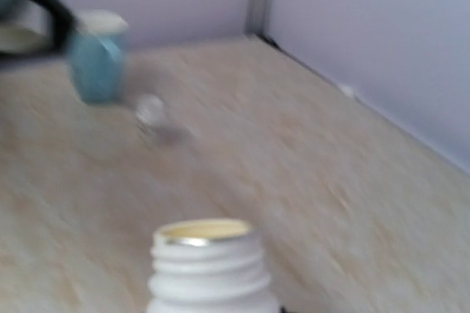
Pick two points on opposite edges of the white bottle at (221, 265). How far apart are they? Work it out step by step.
Real span ≈ 2.2 cm
Opposite edges: (154, 265), (263, 265)
Span in the image = 263 − 154 = 109 px
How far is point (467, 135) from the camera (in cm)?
56.0
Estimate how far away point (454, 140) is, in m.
0.580
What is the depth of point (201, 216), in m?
0.424
